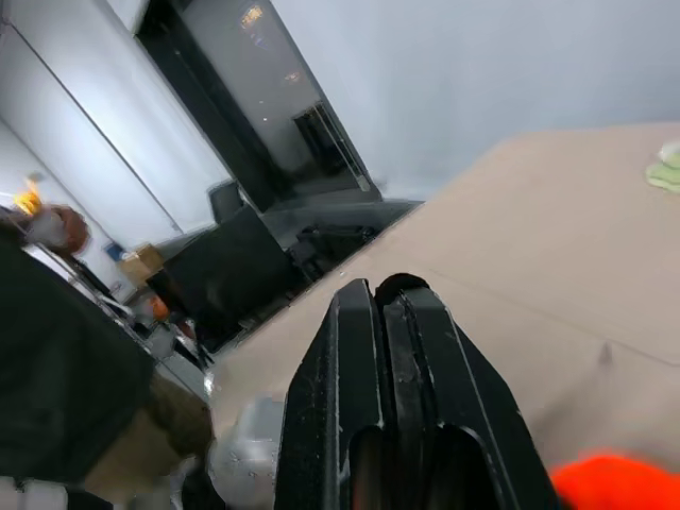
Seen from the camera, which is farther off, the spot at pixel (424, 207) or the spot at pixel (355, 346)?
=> the spot at pixel (424, 207)
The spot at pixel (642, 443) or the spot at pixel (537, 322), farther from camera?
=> the spot at pixel (537, 322)
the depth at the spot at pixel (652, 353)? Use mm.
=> 328 mm
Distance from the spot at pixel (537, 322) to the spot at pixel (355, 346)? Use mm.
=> 405 mm
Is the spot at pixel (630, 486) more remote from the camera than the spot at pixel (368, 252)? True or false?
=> false
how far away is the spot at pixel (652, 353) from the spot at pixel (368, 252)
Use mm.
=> 510 mm
